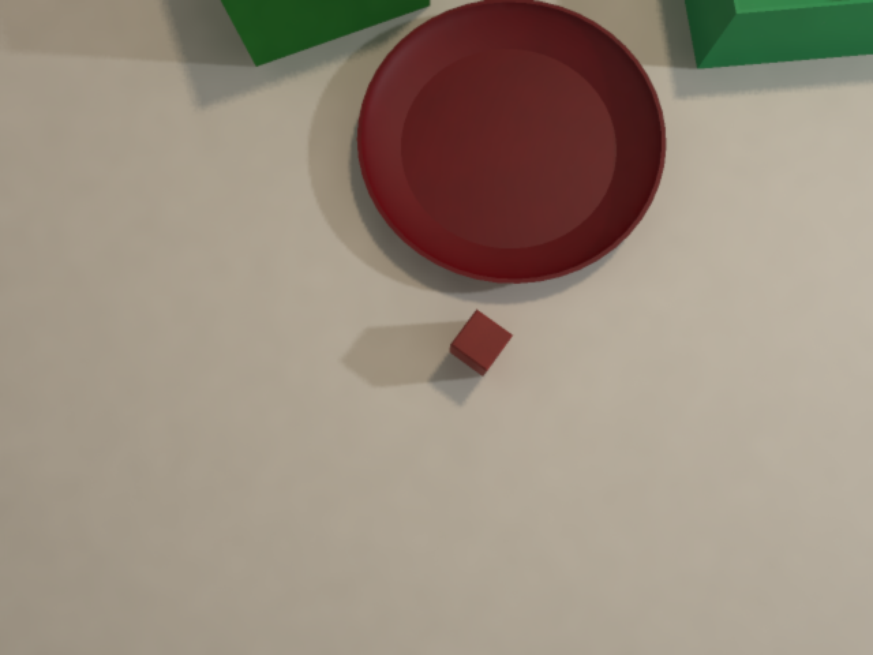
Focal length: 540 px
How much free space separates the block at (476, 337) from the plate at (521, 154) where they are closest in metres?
~0.02 meters

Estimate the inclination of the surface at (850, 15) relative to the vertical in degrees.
~0 degrees

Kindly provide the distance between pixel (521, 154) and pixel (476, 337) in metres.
~0.13 meters

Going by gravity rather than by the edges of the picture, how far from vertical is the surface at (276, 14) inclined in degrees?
~0 degrees

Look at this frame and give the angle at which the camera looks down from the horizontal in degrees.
~80 degrees

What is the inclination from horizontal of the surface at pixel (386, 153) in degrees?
~25 degrees

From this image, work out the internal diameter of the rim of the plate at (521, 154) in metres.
~0.19 meters

